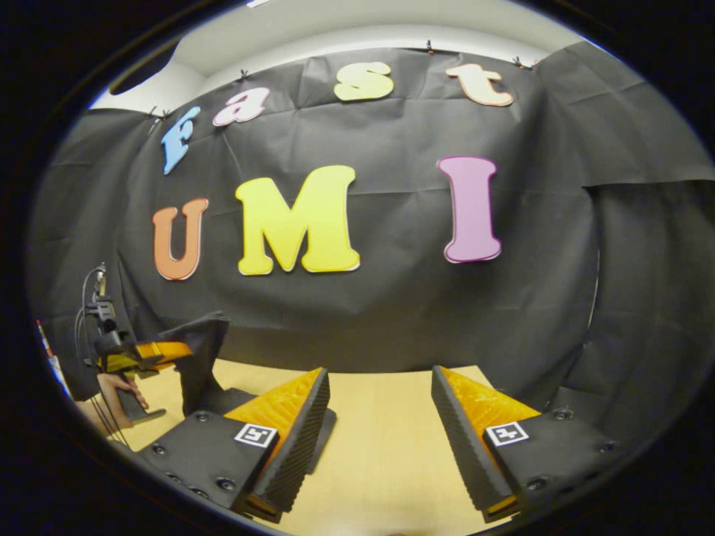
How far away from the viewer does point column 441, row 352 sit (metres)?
0.631 metres
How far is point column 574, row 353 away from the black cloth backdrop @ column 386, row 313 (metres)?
0.689 metres
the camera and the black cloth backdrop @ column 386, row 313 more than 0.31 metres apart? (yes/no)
yes
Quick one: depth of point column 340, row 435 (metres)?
0.389 metres
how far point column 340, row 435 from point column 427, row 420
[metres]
0.197 metres
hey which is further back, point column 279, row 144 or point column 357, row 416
point column 279, row 144
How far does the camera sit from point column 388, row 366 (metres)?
0.659 metres
